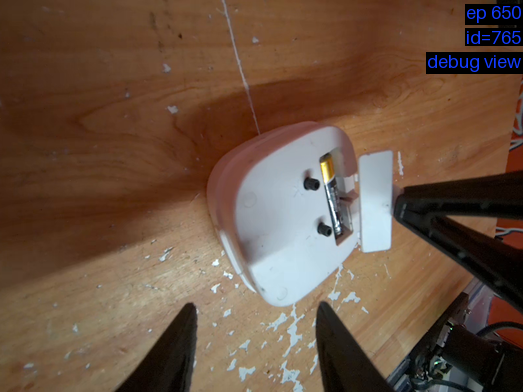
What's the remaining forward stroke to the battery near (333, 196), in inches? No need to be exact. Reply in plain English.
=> The remaining forward travel before the fingers are even with the battery near (333, 196) is 2 inches.
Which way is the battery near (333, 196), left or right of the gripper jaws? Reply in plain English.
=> In the photo, the battery near (333, 196) is found to the right of the gripper.
